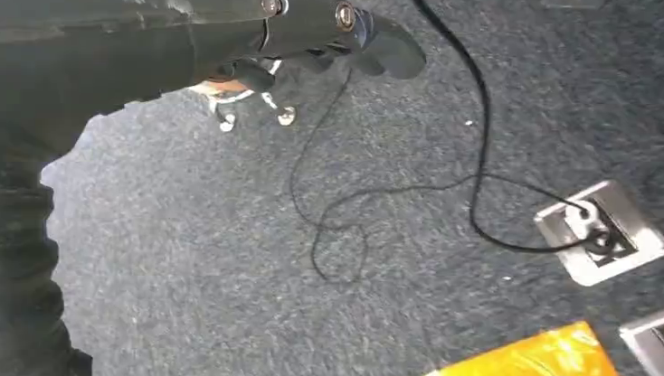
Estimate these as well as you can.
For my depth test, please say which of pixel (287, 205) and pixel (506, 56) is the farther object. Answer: pixel (287, 205)
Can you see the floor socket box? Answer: yes
